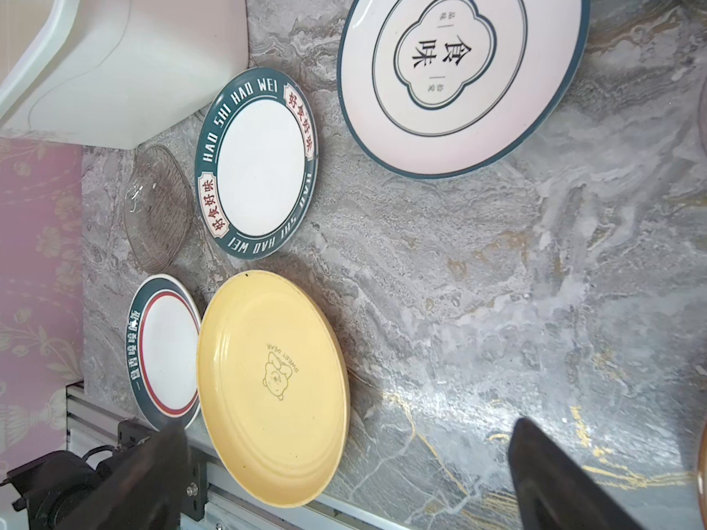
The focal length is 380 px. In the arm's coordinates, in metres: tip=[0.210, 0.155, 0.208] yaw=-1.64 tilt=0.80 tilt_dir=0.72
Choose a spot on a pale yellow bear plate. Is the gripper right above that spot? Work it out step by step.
Pale yellow bear plate: at (273, 386)
Going straight down, the gripper lands at: (515, 321)
Error right in the image ≈ -0.229 m
Error up in the image ≈ -0.083 m
Image right, in the arm's axes = (cos(yaw), sin(yaw)) = (cos(-1.64), sin(-1.64)) = (-0.069, -0.998)
Image up, in the arm's axes = (-sin(yaw), cos(yaw)) = (0.998, -0.069)
Move = error right · image right + error up · image up = -0.229 · (-0.069, -0.998) + (-0.083) · (0.998, -0.069) = (-0.067, 0.234) m
New position = tip + move = (0.210, 0.155) + (-0.067, 0.234) = (0.143, 0.389) m
Distance to move = √((-0.067)² + 0.234²) = 0.243 m
Lined up (within 0.02 m)? 0.243 ≥ 0.02, so no
